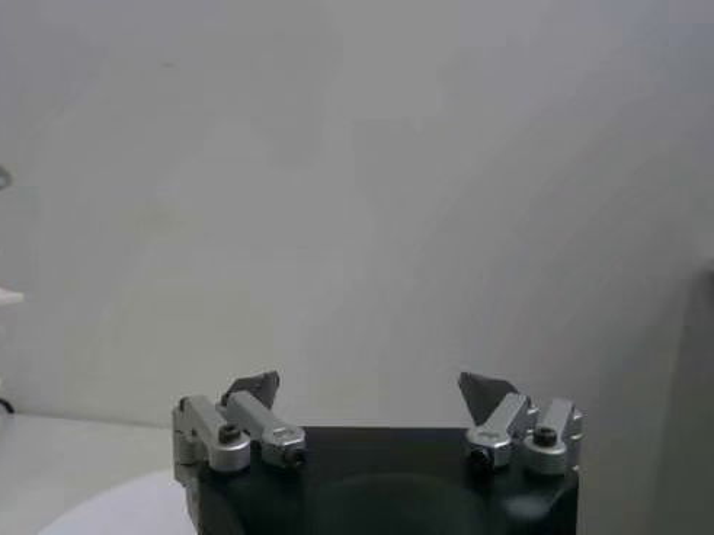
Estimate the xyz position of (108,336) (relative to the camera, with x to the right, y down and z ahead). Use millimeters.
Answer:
(-316, 88, 596)

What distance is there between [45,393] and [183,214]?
0.955ft

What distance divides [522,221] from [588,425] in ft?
0.903

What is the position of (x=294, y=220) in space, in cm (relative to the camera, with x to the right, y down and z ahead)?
(-7.8, -5.9, 59.4)

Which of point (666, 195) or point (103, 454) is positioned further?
point (666, 195)

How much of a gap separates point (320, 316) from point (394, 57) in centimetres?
33.4

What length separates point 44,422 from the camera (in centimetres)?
56.6

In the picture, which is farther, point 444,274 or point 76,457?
point 444,274

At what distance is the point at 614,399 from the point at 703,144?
1.108 feet

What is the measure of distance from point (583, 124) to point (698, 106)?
14.5 centimetres

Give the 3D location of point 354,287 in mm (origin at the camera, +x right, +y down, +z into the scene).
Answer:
(-4, 25, 599)

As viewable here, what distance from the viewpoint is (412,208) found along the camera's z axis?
1.956 ft

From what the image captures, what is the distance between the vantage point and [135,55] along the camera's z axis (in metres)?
0.587

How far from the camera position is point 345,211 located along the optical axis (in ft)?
1.953

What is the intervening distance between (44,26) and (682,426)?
95.4 centimetres

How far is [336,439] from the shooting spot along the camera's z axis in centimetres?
15.9

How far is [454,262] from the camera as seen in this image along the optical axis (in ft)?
1.967

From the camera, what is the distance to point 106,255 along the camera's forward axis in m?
0.591

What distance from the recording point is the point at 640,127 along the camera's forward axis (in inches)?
23.45

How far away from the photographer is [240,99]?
590 mm

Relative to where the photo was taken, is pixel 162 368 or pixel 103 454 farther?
pixel 162 368
